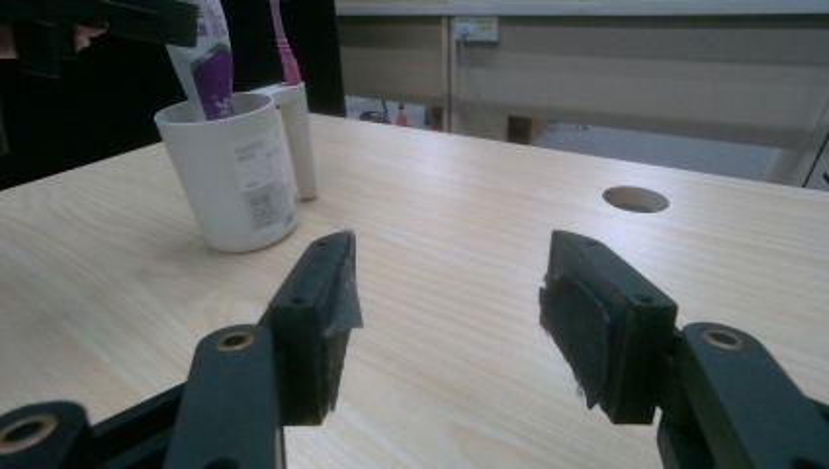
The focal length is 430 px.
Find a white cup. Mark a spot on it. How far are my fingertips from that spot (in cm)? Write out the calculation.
Where the fingertips would meet: pixel (447, 267), depth: about 11.2 cm
White cup: pixel (225, 151), depth: about 26.4 cm
Ahead = object depth - fingertip depth = 26.4 - 11.2 = 15.2 cm
Right of the fingertips: about -12.6 cm
Down from the fingertips: about -6.1 cm
Total distance = sqrt(ahead^2 + right^2 + down^2) = sqrt(15.2^2 + (-12.6)^2 + (-6.1)^2) = 20.7 cm
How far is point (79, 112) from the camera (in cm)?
80.9
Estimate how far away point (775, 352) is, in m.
0.203
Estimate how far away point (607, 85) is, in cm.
143.6
